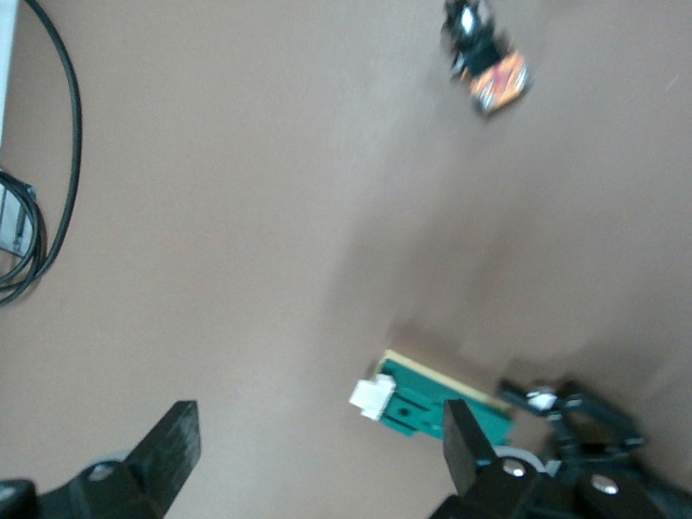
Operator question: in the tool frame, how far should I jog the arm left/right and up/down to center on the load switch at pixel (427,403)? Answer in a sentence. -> To line the gripper up with the load switch at pixel (427,403) in its own frame, it should move 2.9 in right and 2.8 in down.
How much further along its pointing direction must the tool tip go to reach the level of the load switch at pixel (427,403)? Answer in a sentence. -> Along the tool axis, the load switch at pixel (427,403) sits beyond the tool tip by 6.2 in.
